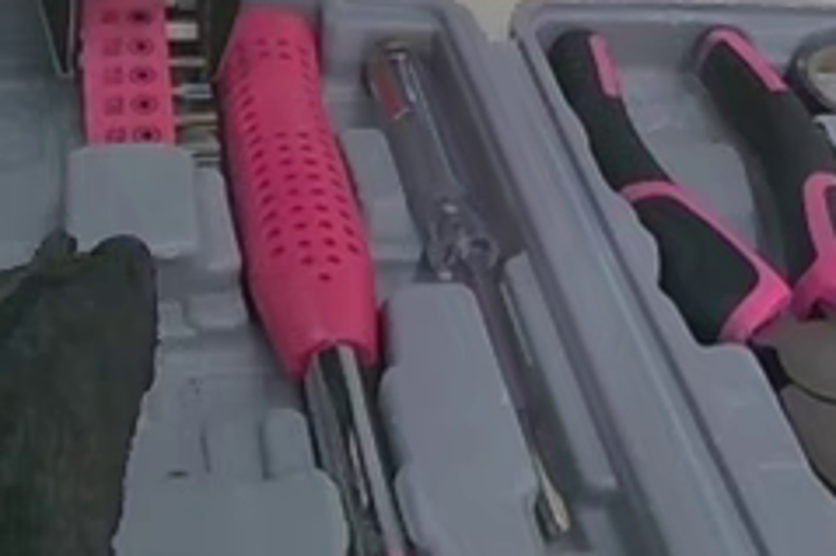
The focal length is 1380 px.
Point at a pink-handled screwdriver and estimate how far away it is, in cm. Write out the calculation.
Pixel: (313, 288)
Endpoints: (266, 330), (374, 303)
Apparent span = sqrt((374 - 266)^2 + (330 - 303)^2) = 111 px
True span ≈ 1.8 cm
Distance = focal length * true span / apparent span = 1380 * 1.8 / 111 = 22.4 cm
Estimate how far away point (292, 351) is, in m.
0.22
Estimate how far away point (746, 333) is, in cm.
24.0
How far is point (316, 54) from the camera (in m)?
0.29
